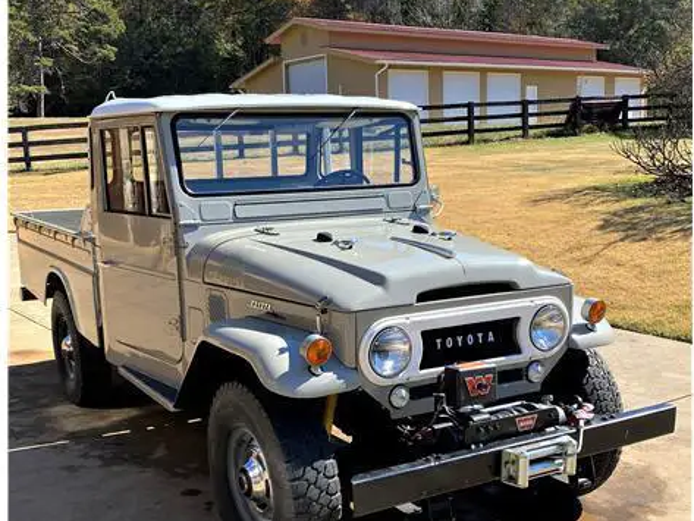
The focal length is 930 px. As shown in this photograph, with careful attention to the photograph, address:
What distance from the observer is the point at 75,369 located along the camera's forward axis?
6136mm

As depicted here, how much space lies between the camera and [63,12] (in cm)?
3153

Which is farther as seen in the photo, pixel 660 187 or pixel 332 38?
pixel 332 38

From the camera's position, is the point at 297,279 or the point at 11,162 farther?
the point at 11,162

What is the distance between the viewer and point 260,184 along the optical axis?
482cm

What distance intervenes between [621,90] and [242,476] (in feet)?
97.8

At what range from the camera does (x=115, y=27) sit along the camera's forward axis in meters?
34.7

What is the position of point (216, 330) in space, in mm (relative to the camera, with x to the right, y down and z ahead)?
(-554, 299, 3927)

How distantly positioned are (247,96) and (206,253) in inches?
36.9

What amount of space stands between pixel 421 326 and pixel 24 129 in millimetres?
19564

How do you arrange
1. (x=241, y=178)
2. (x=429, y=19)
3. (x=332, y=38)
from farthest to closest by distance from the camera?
(x=429, y=19)
(x=332, y=38)
(x=241, y=178)

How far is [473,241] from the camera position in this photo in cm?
454

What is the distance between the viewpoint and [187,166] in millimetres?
4621

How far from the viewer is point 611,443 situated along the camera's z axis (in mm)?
3833

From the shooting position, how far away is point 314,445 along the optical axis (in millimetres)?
3541

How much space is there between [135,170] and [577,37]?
36.8 metres

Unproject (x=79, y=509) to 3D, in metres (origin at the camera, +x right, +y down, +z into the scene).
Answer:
(-1.30, 1.21, 4.49)

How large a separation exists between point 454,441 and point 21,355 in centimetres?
507

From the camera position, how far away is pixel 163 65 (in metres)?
36.3

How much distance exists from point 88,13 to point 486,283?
1289 inches

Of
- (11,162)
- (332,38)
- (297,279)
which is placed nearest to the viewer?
(297,279)

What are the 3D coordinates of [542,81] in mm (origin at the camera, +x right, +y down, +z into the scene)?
(6050, -5545, 28911)

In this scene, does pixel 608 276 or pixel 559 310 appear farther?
pixel 608 276
